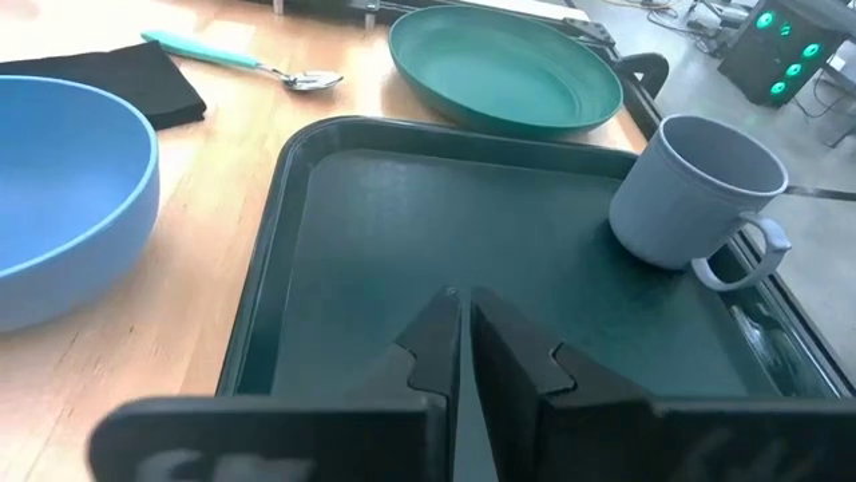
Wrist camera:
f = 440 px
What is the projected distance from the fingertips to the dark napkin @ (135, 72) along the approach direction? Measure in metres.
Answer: roughly 0.29 metres
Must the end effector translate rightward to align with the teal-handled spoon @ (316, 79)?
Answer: nope
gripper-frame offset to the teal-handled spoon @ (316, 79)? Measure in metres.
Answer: 0.12 metres left, 0.05 metres up, 0.34 metres forward
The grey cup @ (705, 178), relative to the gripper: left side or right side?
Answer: right
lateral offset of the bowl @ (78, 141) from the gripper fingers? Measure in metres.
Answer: 0.22 metres left
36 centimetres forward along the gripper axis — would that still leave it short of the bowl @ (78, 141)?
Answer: nope
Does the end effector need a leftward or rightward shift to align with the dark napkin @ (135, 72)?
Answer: left
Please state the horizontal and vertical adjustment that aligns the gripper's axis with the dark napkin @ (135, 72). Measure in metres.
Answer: 0.26 metres left, 0.06 metres up
